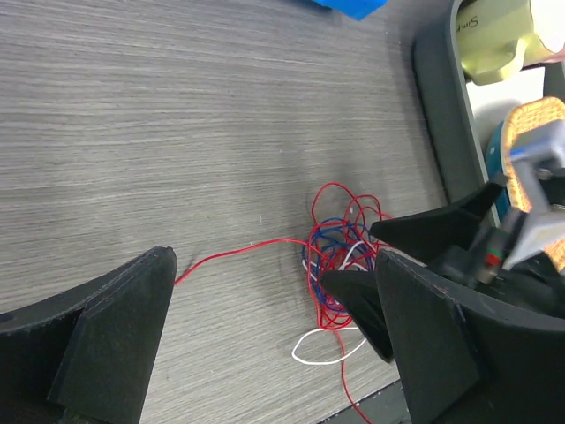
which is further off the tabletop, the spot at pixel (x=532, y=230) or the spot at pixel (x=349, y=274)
the spot at pixel (x=532, y=230)
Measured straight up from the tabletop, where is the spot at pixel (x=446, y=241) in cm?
8.2 centimetres
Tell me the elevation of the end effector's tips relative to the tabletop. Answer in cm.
12.9 centimetres
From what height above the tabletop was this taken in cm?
25.8 centimetres
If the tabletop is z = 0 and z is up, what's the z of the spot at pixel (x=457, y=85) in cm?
5.9 centimetres
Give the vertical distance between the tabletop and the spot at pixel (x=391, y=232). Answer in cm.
3.6 centimetres
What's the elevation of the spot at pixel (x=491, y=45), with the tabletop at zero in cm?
7.6 centimetres
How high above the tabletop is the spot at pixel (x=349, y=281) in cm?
6.8 centimetres
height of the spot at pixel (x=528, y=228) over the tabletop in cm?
16.9 centimetres
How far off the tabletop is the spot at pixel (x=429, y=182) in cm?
0.0 centimetres
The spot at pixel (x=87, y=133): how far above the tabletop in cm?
0.0 centimetres
